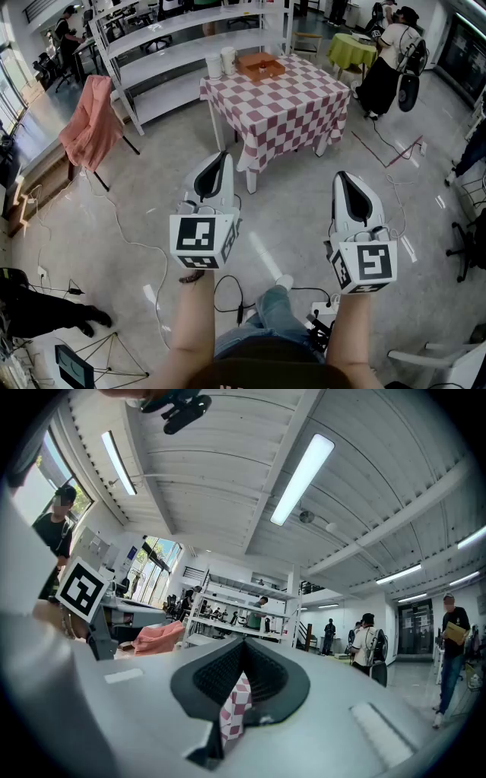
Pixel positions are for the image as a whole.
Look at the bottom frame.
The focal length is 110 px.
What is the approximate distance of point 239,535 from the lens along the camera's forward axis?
7.869 feet

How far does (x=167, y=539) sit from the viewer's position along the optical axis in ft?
8.422

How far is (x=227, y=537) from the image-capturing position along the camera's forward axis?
2.568 meters

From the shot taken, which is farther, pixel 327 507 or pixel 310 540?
pixel 310 540

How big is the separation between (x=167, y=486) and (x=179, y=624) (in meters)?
2.415

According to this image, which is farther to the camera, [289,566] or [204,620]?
[289,566]

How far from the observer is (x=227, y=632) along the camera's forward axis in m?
3.638

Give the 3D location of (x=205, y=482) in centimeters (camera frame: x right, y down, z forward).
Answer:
(-56.6, -148.3, 133.2)

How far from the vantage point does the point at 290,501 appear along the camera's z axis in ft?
3.565

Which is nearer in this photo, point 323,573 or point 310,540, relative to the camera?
point 310,540

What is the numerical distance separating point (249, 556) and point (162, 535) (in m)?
2.398

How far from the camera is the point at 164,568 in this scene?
589.1 centimetres

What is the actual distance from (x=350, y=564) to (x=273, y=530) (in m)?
2.090

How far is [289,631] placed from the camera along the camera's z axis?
233.2 cm

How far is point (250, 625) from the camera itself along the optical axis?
272.5cm

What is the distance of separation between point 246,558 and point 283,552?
35.90 inches

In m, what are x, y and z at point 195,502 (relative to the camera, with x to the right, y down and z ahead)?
(-0.895, -1.435, 1.731)

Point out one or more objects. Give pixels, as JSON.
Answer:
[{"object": "checked cloth", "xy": [234, 709]}]
